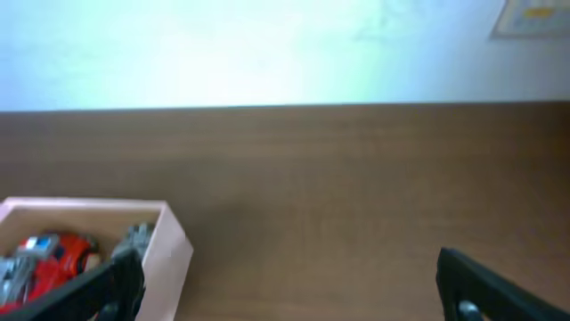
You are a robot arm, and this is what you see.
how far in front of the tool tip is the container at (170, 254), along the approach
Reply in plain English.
17.2 cm or so.

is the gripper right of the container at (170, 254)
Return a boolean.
True

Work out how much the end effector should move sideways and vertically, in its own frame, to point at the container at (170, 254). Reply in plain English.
Move 12.4 cm to the left and 15.5 cm down.

